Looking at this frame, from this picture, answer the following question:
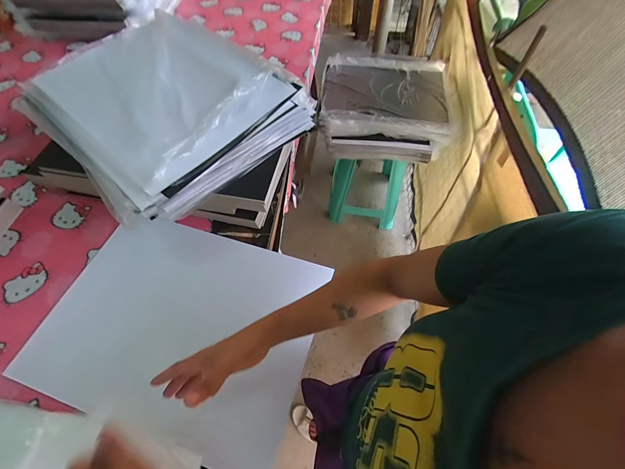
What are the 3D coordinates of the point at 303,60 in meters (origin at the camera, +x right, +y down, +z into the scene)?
(-0.032, -0.639, 1.087)

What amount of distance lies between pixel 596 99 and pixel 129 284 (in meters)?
1.069

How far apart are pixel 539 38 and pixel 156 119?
40.91 inches

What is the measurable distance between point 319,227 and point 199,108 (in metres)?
1.219

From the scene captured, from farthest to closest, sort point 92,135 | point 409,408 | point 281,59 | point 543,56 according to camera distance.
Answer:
point 281,59 → point 543,56 → point 92,135 → point 409,408

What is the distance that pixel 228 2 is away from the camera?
4.172 ft

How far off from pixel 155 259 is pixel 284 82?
1.566 ft

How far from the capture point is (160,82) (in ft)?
2.299

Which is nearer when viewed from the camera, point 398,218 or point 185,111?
point 185,111

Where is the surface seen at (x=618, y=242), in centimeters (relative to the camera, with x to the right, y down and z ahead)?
(20.8, 0.6, 20.1)

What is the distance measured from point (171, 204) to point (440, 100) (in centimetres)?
117.4

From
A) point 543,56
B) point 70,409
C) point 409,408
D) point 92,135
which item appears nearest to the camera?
point 409,408

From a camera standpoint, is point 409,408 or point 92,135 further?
point 92,135

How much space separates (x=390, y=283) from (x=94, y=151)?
2.075ft

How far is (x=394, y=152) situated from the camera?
1199mm

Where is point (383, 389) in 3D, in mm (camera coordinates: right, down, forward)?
(72, 157, 300)

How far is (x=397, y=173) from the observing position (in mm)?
1554

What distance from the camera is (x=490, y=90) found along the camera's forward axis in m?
0.938

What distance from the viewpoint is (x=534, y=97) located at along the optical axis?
2.661 feet

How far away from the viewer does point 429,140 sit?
1.217m

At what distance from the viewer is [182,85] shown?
68.7cm

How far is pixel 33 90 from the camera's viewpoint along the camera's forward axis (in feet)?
2.257
